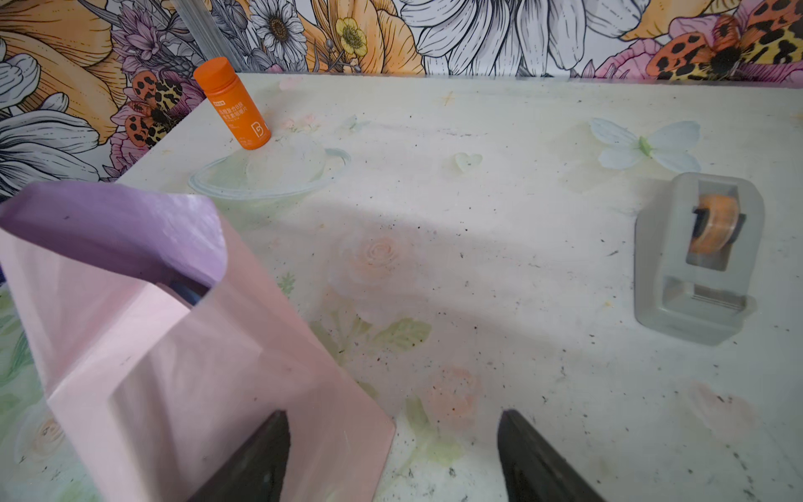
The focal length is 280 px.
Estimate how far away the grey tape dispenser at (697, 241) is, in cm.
20.5
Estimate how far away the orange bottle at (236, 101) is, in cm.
40.0
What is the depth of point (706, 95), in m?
0.329
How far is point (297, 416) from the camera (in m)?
0.109
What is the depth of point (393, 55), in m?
0.506
